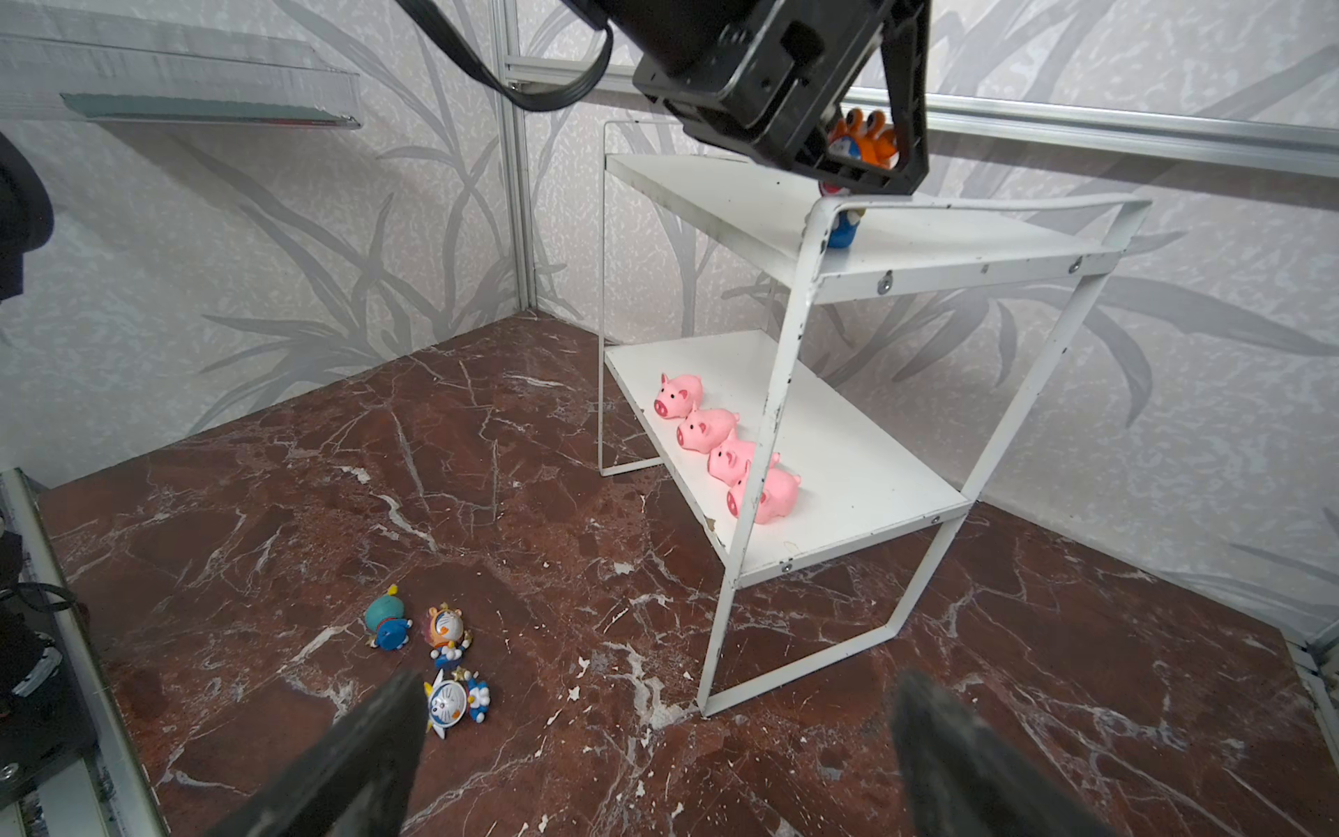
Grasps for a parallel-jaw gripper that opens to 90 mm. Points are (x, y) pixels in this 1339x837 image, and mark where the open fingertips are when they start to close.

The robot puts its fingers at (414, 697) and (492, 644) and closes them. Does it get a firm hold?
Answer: No

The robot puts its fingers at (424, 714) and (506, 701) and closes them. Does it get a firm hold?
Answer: Yes

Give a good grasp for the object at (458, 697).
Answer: [[430, 723], [501, 684]]

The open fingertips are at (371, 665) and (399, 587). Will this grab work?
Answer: Yes

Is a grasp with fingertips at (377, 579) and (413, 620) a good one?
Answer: No

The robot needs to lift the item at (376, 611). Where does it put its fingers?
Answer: [[357, 642], [418, 610]]

